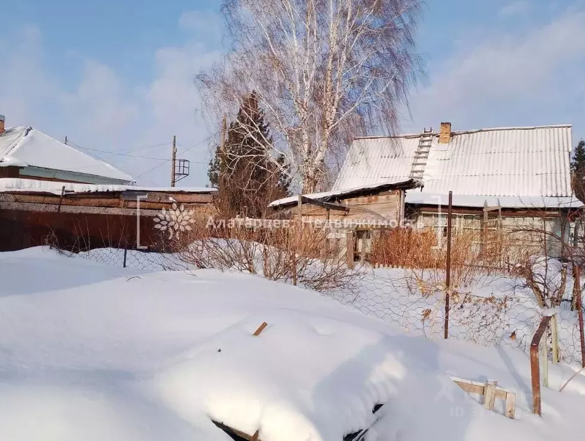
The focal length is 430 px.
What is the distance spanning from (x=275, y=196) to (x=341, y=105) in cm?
357

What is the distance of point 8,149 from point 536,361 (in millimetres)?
22040

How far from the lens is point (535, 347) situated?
9.75ft

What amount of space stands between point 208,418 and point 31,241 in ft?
26.9

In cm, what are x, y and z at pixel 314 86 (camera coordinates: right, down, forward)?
(66, -409, 1324)

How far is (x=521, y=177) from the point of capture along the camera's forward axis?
1622 cm

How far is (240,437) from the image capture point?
92.5 inches

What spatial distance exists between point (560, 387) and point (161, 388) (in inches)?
135

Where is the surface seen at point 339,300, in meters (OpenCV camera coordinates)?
(0.59, 1.01, 5.46)

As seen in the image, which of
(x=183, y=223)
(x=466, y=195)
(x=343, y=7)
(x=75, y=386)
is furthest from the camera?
(x=466, y=195)

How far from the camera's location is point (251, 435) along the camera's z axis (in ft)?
7.62

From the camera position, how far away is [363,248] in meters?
9.86

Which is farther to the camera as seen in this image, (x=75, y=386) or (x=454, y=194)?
(x=454, y=194)

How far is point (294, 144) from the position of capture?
13620 mm

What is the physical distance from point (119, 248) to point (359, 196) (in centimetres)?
599

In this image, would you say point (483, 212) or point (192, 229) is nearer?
point (192, 229)

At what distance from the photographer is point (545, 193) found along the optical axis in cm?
1540

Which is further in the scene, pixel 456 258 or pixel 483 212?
pixel 483 212

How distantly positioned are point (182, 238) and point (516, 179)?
1417 centimetres

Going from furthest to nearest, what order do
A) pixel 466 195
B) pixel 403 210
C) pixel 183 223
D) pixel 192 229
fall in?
pixel 466 195
pixel 403 210
pixel 183 223
pixel 192 229

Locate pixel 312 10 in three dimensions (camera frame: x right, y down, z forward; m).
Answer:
(0.60, -6.34, 13.06)

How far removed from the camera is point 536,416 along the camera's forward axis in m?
3.25

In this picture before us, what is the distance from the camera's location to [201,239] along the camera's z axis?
584 cm
